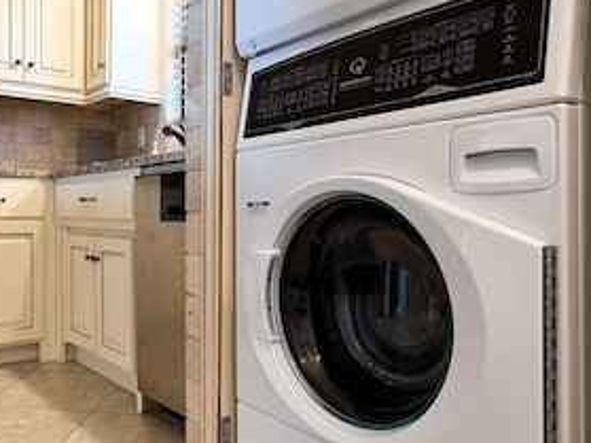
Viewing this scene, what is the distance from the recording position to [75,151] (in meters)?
2.99

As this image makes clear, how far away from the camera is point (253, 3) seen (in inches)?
44.2

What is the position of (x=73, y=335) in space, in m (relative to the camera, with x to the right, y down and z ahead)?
(-0.97, 0.49, 2.34)

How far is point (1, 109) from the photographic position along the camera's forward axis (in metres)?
2.72

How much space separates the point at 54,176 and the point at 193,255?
1499mm

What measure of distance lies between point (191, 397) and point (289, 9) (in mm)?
820

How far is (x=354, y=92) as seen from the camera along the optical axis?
93 centimetres

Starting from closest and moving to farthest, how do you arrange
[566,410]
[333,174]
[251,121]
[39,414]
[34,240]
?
[566,410] < [333,174] < [251,121] < [39,414] < [34,240]

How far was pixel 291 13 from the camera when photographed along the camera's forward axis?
1.04 m

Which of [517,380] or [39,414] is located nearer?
[517,380]

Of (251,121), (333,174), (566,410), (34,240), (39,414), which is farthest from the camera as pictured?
(34,240)

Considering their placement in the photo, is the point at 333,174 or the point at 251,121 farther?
the point at 251,121

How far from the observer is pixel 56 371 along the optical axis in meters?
2.32

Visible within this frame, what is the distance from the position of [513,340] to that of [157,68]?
7.98 ft

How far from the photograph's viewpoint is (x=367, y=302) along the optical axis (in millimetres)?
1004

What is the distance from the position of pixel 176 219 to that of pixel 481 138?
109cm

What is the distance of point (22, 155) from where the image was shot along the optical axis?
2799mm

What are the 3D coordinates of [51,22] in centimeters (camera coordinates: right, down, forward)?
(-121, -98, 264)

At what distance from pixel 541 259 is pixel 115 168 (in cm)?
159

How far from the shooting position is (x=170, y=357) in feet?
5.62

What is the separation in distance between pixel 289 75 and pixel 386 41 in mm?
222

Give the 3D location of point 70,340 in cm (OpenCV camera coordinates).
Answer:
(-99, 51, 236)
